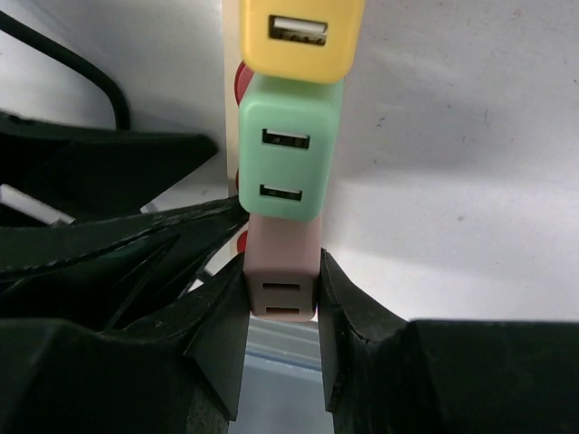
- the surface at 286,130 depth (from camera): 0.087 meters
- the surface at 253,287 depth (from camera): 0.101 meters
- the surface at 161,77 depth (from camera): 0.165 meters
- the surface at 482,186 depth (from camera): 0.179 meters
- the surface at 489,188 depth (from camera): 0.179 meters
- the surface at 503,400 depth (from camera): 0.031 meters
